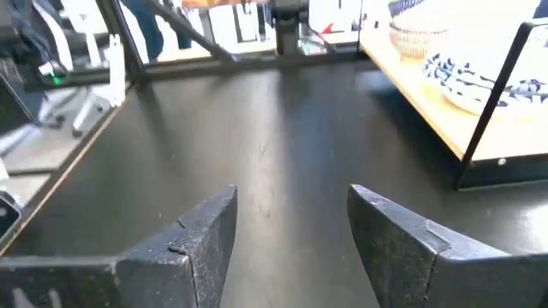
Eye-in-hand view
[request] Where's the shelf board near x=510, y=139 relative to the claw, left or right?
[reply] Right, that's it.
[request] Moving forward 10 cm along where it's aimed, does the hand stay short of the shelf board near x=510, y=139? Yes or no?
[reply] yes
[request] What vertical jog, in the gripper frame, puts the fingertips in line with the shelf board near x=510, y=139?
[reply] It's 3.9 cm down in the gripper's frame.
